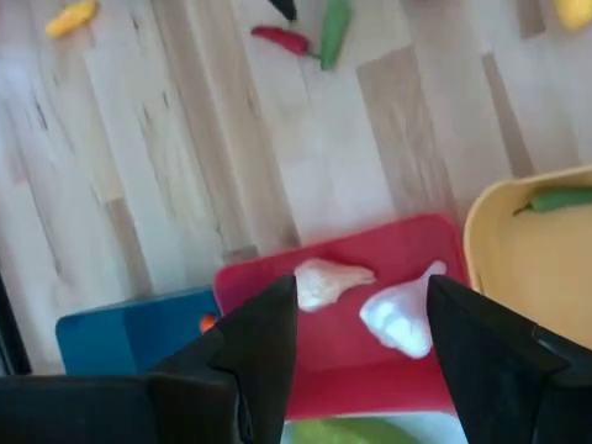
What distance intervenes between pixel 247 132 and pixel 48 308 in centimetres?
33.4

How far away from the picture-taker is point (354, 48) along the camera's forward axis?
0.312 m

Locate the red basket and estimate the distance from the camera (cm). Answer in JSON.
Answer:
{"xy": [334, 322], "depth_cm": 34.6}

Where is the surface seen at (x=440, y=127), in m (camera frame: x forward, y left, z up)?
(0.294, -0.109, 0.071)

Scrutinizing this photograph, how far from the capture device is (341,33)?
308 mm

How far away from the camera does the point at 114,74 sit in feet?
1.336

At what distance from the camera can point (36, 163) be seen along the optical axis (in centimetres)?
46.5

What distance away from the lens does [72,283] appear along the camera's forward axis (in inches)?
18.41

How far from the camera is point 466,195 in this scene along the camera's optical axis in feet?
0.959

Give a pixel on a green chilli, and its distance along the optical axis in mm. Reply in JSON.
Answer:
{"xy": [569, 196], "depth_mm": 253}

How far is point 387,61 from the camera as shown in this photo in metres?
0.303

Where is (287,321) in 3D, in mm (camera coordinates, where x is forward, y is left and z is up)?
(89, 2, -22)

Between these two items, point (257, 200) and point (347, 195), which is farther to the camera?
point (257, 200)

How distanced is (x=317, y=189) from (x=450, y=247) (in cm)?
11.8

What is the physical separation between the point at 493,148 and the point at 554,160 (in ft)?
0.135

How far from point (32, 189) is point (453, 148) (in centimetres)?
45.3

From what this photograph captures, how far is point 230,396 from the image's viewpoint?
2.20 inches

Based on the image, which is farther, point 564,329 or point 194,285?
point 194,285

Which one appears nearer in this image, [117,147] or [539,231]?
[539,231]
